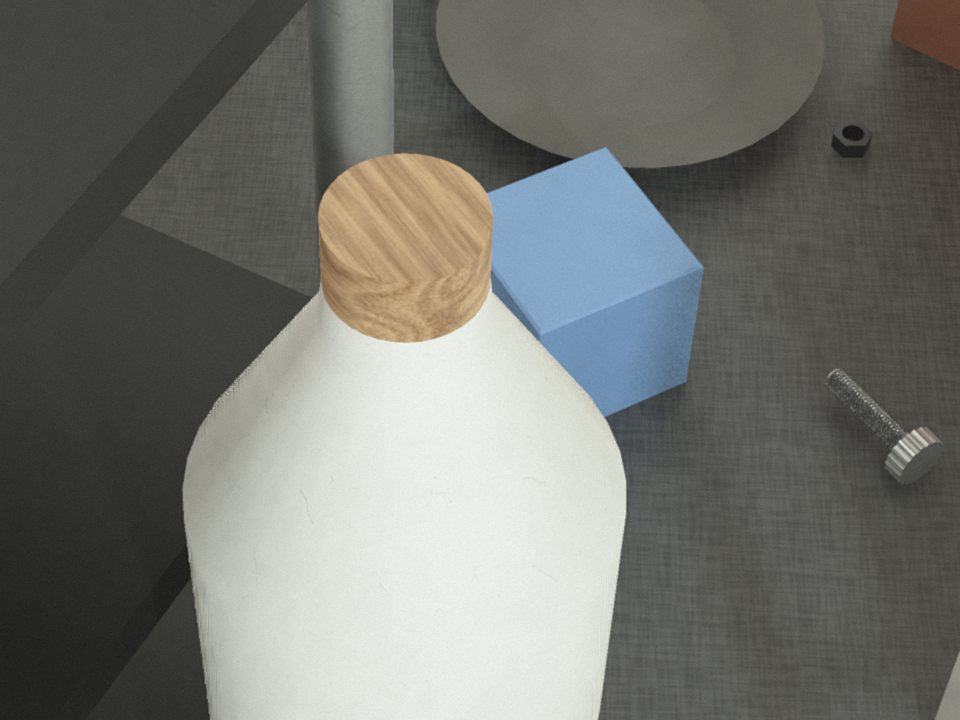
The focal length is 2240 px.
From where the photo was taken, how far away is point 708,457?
0.742 metres

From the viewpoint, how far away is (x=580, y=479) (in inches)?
16.77

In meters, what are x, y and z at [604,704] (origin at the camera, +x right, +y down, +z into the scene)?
(0.038, 0.105, 0.681)

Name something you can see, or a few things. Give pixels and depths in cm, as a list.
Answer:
- nut (854, 133): 83.5 cm
- block (597, 278): 70.9 cm

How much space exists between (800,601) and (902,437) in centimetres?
6.8

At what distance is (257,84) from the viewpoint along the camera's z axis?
847mm

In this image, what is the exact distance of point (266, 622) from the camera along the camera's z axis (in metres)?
0.421

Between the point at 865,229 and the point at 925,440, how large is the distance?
0.111m

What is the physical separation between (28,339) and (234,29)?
0.152 m

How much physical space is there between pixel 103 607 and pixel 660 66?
0.405m

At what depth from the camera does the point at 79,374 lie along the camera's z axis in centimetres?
56.4

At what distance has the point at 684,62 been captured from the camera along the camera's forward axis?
85.5cm

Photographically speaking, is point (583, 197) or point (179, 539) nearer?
point (179, 539)

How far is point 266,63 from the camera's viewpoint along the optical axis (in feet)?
2.802

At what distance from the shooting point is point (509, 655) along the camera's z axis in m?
0.421

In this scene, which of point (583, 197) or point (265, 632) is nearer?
point (265, 632)

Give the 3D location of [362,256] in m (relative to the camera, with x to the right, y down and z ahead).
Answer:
(-0.020, -0.017, 0.378)

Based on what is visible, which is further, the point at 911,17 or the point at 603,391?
the point at 911,17
